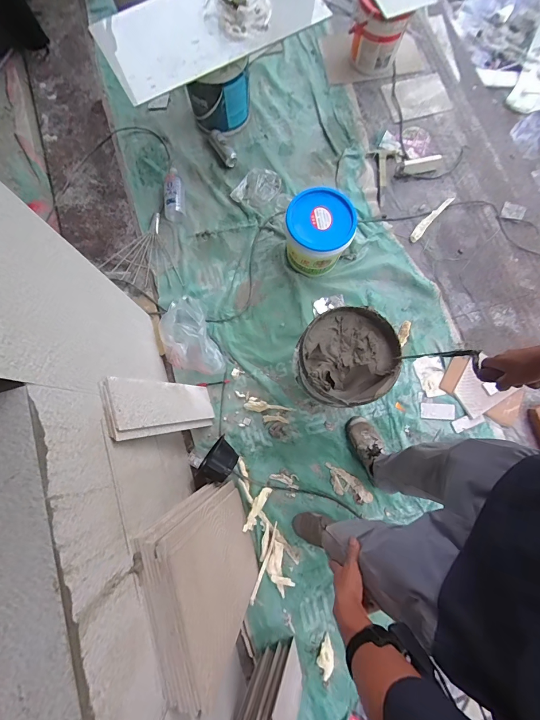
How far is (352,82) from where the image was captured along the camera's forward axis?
1591 mm

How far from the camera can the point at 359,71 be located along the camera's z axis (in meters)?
1.566

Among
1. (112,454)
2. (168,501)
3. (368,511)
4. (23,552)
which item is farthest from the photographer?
(368,511)

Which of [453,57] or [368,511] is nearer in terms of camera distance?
[368,511]

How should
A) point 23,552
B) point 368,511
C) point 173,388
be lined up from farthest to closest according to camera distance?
point 368,511
point 173,388
point 23,552

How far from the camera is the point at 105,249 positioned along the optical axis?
1468 mm

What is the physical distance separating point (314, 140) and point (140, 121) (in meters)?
0.819

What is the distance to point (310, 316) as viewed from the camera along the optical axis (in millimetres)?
1484

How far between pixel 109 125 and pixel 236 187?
2.088ft

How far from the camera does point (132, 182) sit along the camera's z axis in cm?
153.2

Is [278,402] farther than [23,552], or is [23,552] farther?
[278,402]

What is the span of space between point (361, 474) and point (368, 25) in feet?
6.181

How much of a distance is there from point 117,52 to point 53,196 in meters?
0.691

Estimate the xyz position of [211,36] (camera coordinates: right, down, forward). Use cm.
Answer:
(-20.8, -114.3, 117.2)

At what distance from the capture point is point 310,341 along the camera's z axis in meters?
1.111

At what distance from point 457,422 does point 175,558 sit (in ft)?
3.891

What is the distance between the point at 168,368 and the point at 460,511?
3.812 feet

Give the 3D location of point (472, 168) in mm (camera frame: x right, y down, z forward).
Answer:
(1022, -964, 1670)

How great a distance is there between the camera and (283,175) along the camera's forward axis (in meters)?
1.562

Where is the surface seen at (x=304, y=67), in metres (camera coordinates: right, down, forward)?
(0.163, -1.373, 1.553)

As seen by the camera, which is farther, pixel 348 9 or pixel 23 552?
pixel 348 9

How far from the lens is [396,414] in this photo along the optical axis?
4.554 ft

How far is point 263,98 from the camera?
5.143 ft
